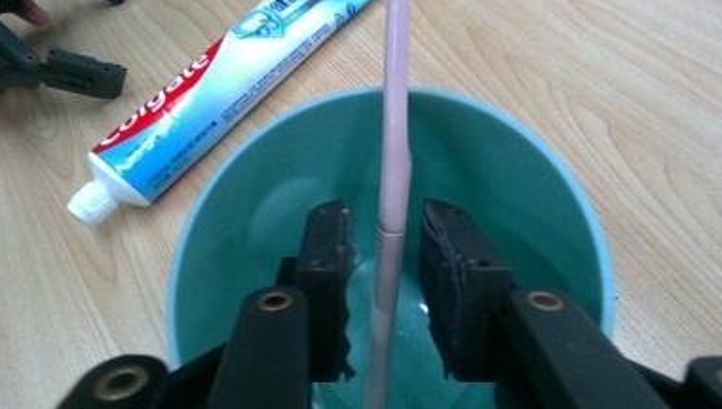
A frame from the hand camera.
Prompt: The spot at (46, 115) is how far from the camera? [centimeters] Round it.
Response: 26 centimetres

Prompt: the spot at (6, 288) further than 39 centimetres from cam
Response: no

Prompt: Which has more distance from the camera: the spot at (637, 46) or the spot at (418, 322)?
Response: the spot at (637, 46)

